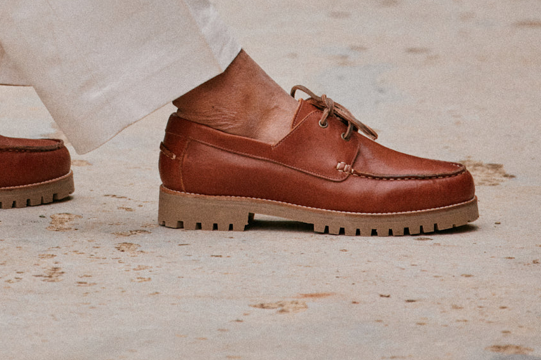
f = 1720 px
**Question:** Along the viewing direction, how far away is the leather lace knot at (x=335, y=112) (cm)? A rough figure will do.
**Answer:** About 162 cm from the camera.

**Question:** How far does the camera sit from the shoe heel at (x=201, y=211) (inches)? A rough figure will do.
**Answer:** 63 in, roughly.

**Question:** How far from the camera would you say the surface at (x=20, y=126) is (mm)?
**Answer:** Estimated at 1943 mm.

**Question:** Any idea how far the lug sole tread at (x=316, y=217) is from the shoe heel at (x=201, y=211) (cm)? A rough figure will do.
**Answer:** It comes to 11 cm.

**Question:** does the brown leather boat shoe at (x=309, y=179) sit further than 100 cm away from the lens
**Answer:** Yes.

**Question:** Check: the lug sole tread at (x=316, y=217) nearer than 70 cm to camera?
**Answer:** No.

